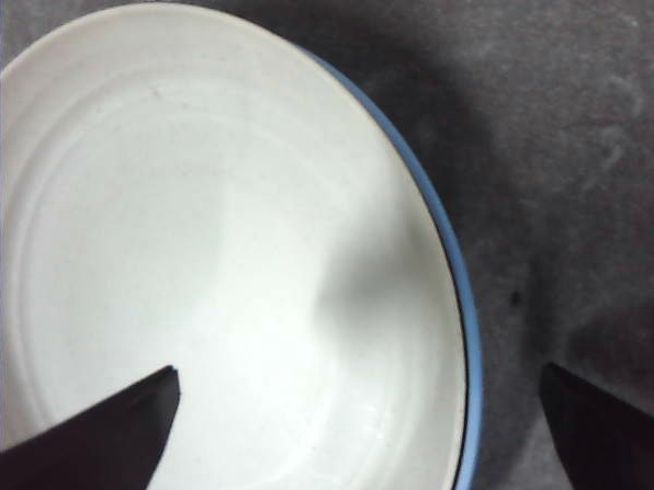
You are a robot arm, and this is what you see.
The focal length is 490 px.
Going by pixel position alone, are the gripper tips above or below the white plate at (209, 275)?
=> The gripper tips appear below the white plate at (209, 275) in the frame.
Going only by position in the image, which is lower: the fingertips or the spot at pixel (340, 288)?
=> The fingertips are lower in the image.
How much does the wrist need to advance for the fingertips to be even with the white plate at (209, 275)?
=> Still 5 cm.
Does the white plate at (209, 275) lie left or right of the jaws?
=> Left.
